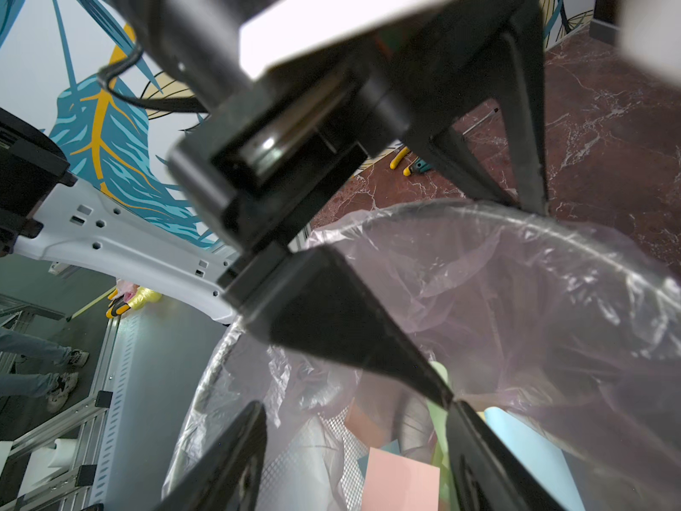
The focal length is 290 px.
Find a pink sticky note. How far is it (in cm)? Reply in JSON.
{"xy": [400, 480], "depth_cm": 20.9}
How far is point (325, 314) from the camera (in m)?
0.06
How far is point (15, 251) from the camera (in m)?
0.22
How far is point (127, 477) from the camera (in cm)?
49.0
